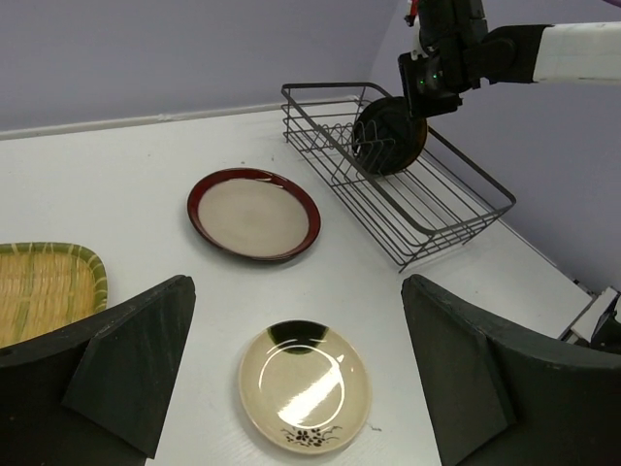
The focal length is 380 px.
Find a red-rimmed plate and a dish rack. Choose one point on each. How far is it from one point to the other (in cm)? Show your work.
Red-rimmed plate: pixel (250, 213), depth ≈ 59.3 cm
Dish rack: pixel (430, 208), depth ≈ 74.6 cm
Offset across the image ≈ 32.8 cm
Depth offset = 74.6 - 59.3 = 15.3 cm
Distance = √(offset across the image² + depth offset²) = √(32.8² + 15.3²) = 36.2 cm
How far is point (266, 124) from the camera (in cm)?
79.7
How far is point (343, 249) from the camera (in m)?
0.600
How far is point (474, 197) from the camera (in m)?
0.847
